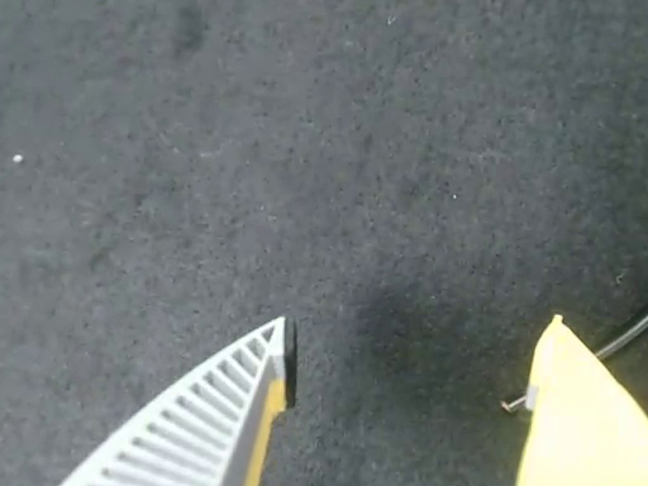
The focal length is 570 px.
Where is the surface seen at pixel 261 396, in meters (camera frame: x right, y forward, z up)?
(-0.011, 0.104, -0.028)

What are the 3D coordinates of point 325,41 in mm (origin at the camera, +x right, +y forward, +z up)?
(0, 146, 51)

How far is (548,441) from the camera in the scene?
92mm

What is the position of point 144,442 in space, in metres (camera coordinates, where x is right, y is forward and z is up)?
(-0.028, 0.089, -0.031)

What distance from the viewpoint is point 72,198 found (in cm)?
15.1

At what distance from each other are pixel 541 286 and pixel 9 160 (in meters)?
0.14

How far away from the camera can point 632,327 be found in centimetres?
14.4

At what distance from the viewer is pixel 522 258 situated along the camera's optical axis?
5.70 inches

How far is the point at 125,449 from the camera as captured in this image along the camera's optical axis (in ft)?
0.29

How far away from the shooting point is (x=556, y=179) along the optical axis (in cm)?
14.4

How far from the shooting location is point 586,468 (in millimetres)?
86

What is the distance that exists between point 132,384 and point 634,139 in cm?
14.1

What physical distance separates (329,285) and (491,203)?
46 mm

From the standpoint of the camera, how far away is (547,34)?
0.472 ft

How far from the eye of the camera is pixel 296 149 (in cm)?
14.7

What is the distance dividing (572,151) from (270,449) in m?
0.11

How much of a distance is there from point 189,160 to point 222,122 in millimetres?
13

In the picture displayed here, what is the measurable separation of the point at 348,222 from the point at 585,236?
59 millimetres
